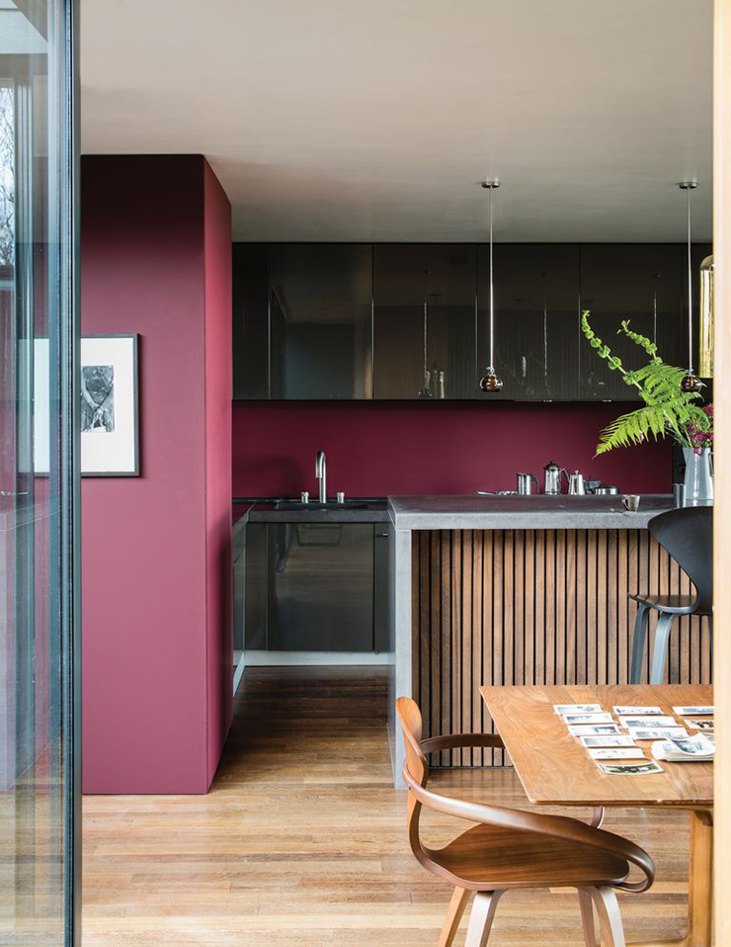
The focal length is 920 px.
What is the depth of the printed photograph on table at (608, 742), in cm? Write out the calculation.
Edge pixels: (580, 742), (633, 740)
Physical size ~ 12.4 cm
Size in the image = sqrt((633 - 580)**2 + (742 - 740)**2) = 53 px
Depth = focal length * physical size / size in the image = 920 * 12.4 / 53 = 215.2 cm
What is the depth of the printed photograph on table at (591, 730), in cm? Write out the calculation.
Edge pixels: (569, 730), (618, 729)
Physical size ~ 12.0 cm
Size in the image = sqrt((618 - 569)**2 + (730 - 729)**2) = 49 px
Depth = focal length * physical size / size in the image = 920 * 12.0 / 49 = 225.3 cm
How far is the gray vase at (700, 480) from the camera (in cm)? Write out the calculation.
Edge pixels: (697, 447), (698, 506)
Physical size ~ 24.9 cm
Size in the image = sqrt((698 - 697)**2 + (506 - 447)**2) = 59 px
Depth = focal length * physical size / size in the image = 920 * 24.9 / 59 = 388.3 cm
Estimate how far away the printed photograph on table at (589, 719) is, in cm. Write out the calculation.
Edge pixels: (563, 720), (612, 719)
Physical size ~ 12.3 cm
Size in the image = sqrt((612 - 563)**2 + (720 - 719)**2) = 49 px
Depth = focal length * physical size / size in the image = 920 * 12.3 / 49 = 230.9 cm
